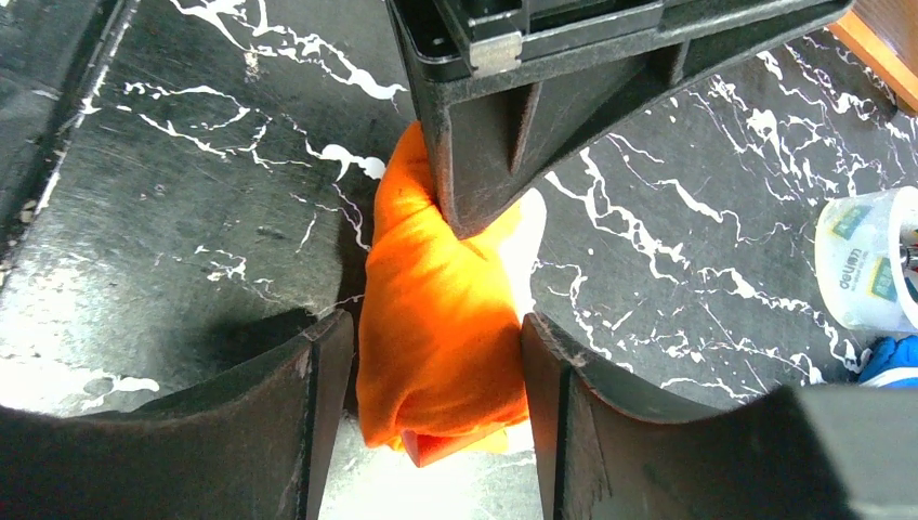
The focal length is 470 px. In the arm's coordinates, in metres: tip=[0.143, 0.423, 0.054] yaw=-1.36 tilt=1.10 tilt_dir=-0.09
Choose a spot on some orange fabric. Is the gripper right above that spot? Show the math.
Orange fabric: at (441, 394)
Spot straight below the gripper: (435, 320)
Offset right in the picture ≈ -0.003 m
Offset up in the picture ≈ -0.022 m
Picture right, in the arm's axes = (cos(yaw), sin(yaw)) = (cos(-1.36), sin(-1.36)) = (0.209, -0.978)
Picture up, in the arm's axes = (-sin(yaw), cos(yaw)) = (0.978, 0.209)
Move = offset right × picture right + offset up × picture up = -0.003 × (0.209, -0.978) + (-0.022) × (0.978, 0.209) = (-0.022, -0.002) m
New position = tip + move = (0.143, 0.423) + (-0.022, -0.002) = (0.121, 0.421) m
Distance to move = √((-0.022)² + (-0.002)²) = 0.022 m
Lined up (within 0.02 m)? 0.022 ≥ 0.02, so no
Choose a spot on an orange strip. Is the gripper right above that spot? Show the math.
Orange strip: at (852, 31)
Spot straight below the gripper: (435, 320)
Offset right in the picture ≈ 0.375 m
Offset up in the picture ≈ 0.230 m
Picture right, in the arm's axes = (cos(yaw), sin(yaw)) = (cos(-1.36), sin(-1.36)) = (0.209, -0.978)
Picture up, in the arm's axes = (-sin(yaw), cos(yaw)) = (0.978, 0.209)
Move = offset right × picture right + offset up × picture up = 0.375 × (0.209, -0.978) + 0.230 × (0.978, 0.209) = (0.303, -0.319) m
New position = tip + move = (0.143, 0.423) + (0.303, -0.319) = (0.446, 0.104) m
Distance to move = √(0.303² + (-0.319)²) = 0.440 m
Lined up (within 0.02 m)? 0.440 ≥ 0.02, so no
